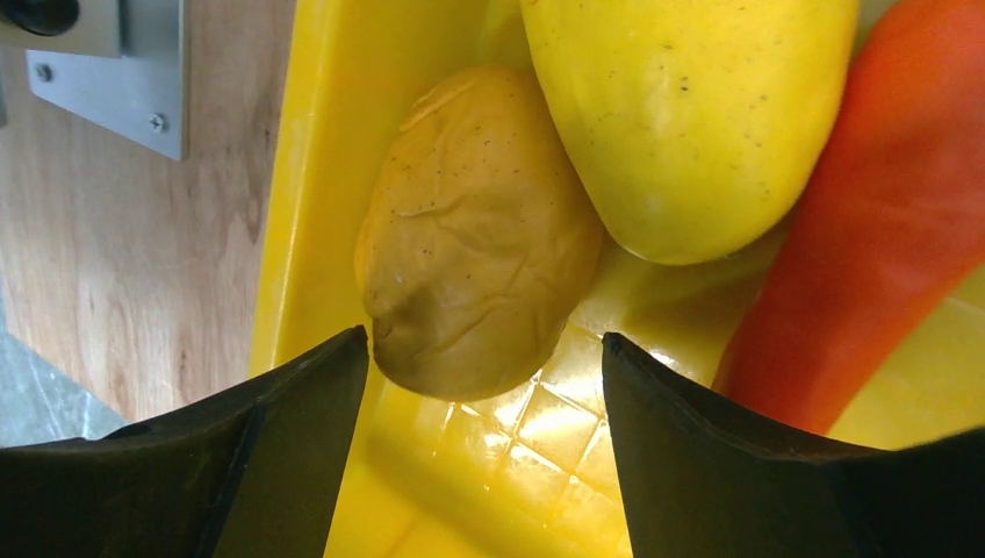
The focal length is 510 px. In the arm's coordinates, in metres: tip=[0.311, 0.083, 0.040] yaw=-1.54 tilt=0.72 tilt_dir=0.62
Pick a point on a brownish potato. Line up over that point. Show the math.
Brownish potato: pixel (476, 272)
Going straight down, the gripper lands at: (482, 340)
Error right in the image ≈ 0.012 m
Error up in the image ≈ 0.028 m
Image right, in the arm's axes = (cos(yaw), sin(yaw)) = (cos(-1.54), sin(-1.54)) = (0.031, -1.000)
Image up, in the arm's axes = (-sin(yaw), cos(yaw)) = (1.000, 0.031)
Move = error right × image right + error up × image up = 0.012 × (0.031, -1.000) + 0.028 × (1.000, 0.031) = (0.028, -0.011) m
Target = tip + move = (0.311, 0.083) + (0.028, -0.011) = (0.339, 0.072) m
Length of the move = √(0.028² + (-0.011)²) = 0.030 m
Lined up to begin with (within 0.02 m)? 0.030 ≥ 0.02, so no
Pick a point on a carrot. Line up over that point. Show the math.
Carrot: pixel (889, 216)
Going straight down, the gripper lands at: (482, 340)
Error right in the image ≈ 0.090 m
Error up in the image ≈ 0.044 m
Image right, in the arm's axes = (cos(yaw), sin(yaw)) = (cos(-1.54), sin(-1.54)) = (0.031, -1.000)
Image up, in the arm's axes = (-sin(yaw), cos(yaw)) = (1.000, 0.031)
Move = error right × image right + error up × image up = 0.090 × (0.031, -1.000) + 0.044 × (1.000, 0.031) = (0.047, -0.089) m
Target = tip + move = (0.311, 0.083) + (0.047, -0.089) = (0.358, -0.006) m
Length of the move = √(0.047² + (-0.089)²) = 0.101 m
Lined up to begin with (within 0.02 m)? 0.101 ≥ 0.02, so no
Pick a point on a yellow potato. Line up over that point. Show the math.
Yellow potato: pixel (691, 105)
Going straight down, the gripper lands at: (482, 340)
Error right in the image ≈ 0.055 m
Error up in the image ≈ 0.063 m
Image right, in the arm's axes = (cos(yaw), sin(yaw)) = (cos(-1.54), sin(-1.54)) = (0.031, -1.000)
Image up, in the arm's axes = (-sin(yaw), cos(yaw)) = (1.000, 0.031)
Move = error right × image right + error up × image up = 0.055 × (0.031, -1.000) + 0.063 × (1.000, 0.031) = (0.065, -0.053) m
Target = tip + move = (0.311, 0.083) + (0.065, -0.053) = (0.376, 0.030) m
Length of the move = √(0.065² + (-0.053)²) = 0.084 m
Lined up to begin with (within 0.02 m)? 0.084 ≥ 0.02, so no
